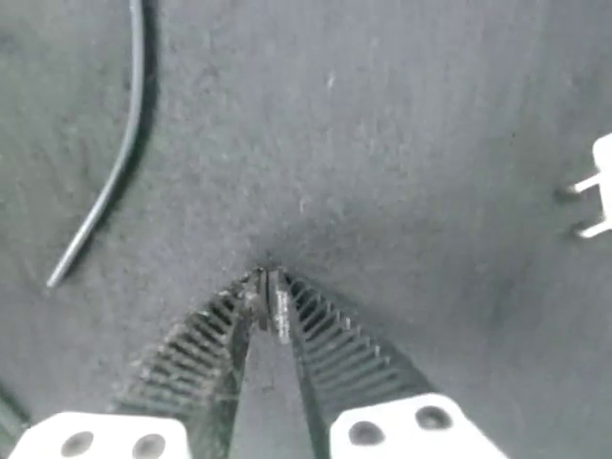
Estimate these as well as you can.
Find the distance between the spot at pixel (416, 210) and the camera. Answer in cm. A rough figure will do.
Approximately 11 cm

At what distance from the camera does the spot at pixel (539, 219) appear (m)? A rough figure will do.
Approximately 0.11 m

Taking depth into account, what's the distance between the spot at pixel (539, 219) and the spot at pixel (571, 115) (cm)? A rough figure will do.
Approximately 3 cm

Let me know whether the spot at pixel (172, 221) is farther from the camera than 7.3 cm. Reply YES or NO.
YES

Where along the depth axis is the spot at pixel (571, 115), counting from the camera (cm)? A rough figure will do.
Approximately 10 cm

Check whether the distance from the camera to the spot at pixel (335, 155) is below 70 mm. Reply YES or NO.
NO

